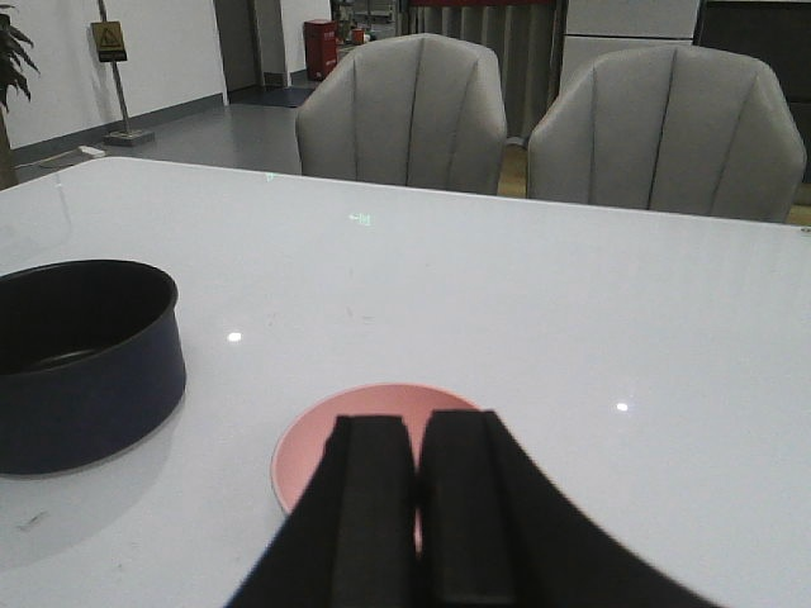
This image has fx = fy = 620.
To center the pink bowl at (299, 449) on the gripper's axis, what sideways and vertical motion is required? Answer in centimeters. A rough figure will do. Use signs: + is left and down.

[7, 15]

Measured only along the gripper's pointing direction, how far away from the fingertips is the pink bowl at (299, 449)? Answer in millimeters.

219

